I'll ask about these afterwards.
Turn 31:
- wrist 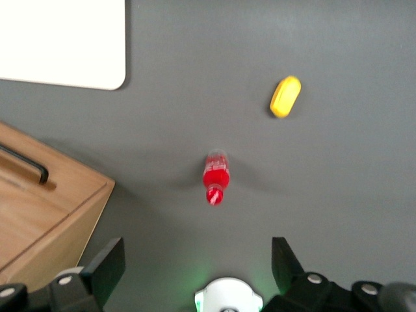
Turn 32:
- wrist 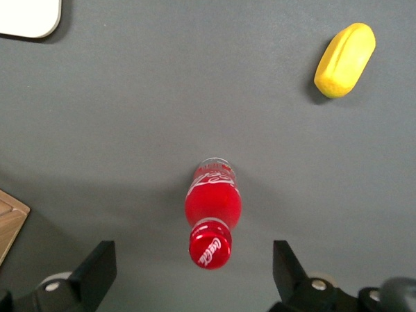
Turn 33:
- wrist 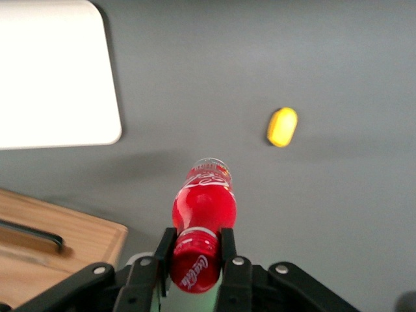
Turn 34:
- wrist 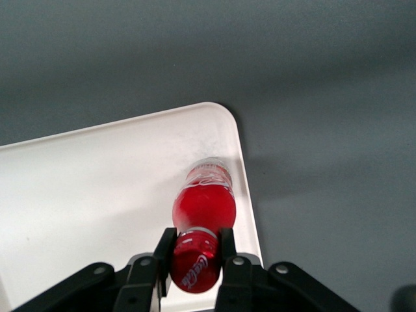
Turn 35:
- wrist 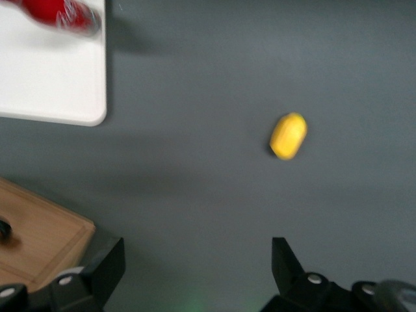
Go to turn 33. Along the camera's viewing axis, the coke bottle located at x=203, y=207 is 17.6 cm out.
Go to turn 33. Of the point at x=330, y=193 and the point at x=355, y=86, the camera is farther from the point at x=330, y=193.
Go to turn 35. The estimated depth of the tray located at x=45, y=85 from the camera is 44.7 cm.
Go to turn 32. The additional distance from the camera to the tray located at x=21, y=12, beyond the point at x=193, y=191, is 8.7 cm.
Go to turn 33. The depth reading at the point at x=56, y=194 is 57.9 cm.
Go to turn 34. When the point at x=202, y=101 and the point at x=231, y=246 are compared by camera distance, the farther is the point at x=202, y=101.
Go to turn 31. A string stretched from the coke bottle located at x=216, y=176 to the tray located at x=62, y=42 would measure 42.6 cm.
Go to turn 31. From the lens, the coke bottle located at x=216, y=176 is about 45.2 cm away.
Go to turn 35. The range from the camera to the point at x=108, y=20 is 41.8 cm.
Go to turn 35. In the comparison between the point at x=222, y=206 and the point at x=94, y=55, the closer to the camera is the point at x=94, y=55.
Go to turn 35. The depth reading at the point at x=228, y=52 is 43.3 cm.
